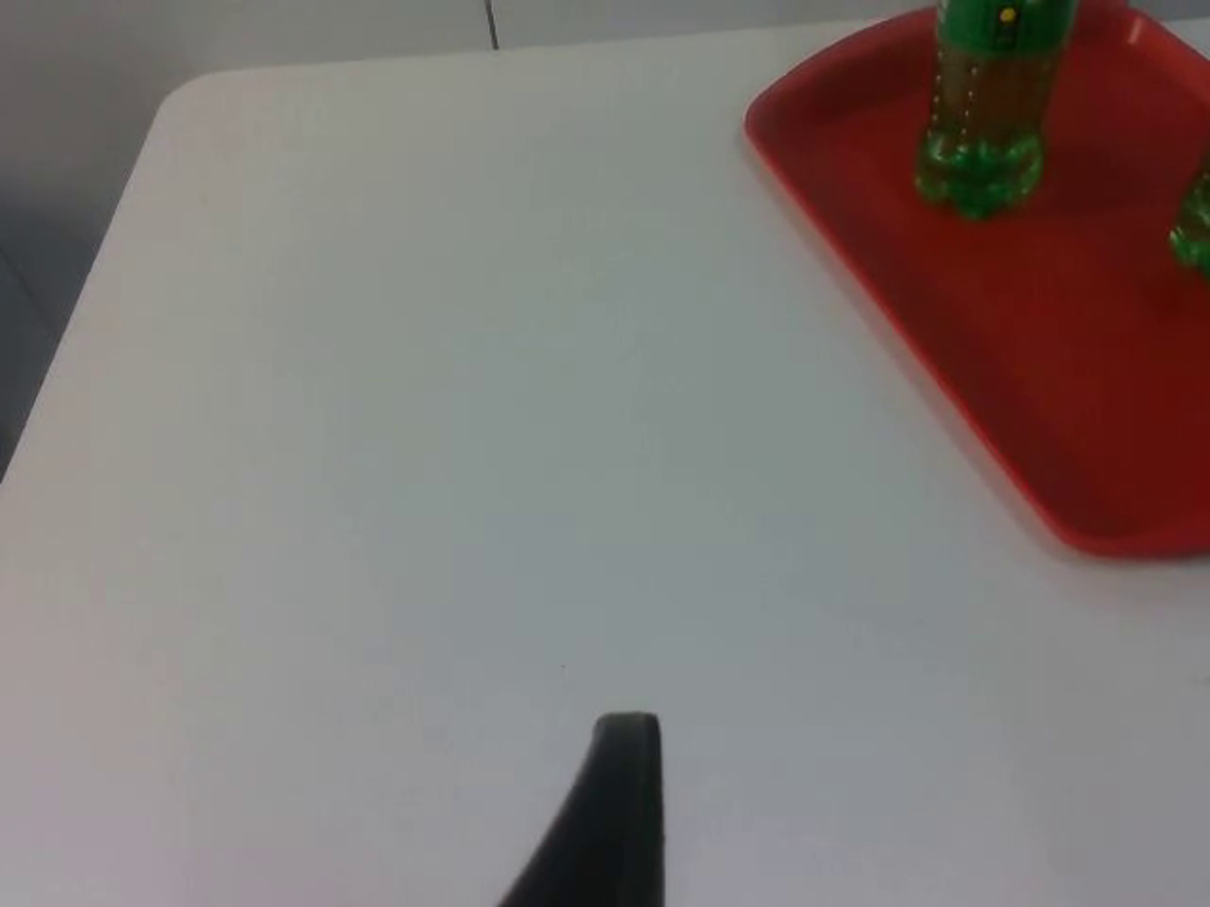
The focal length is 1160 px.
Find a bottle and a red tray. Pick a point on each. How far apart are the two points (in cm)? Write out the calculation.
Bottle: at (980, 155), depth: about 57.4 cm
Red tray: at (1055, 320), depth: about 54.6 cm
Offset across the image: about 8.9 cm
Depth offset = 57.4 - 54.6 = 2.8 cm
Total distance = sqrt(offset across the image^2 + depth offset^2) = sqrt(8.9^2 + 2.8^2) = 9.3 cm
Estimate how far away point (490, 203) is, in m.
0.642
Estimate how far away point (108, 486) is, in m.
0.528
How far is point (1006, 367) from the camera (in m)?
0.530
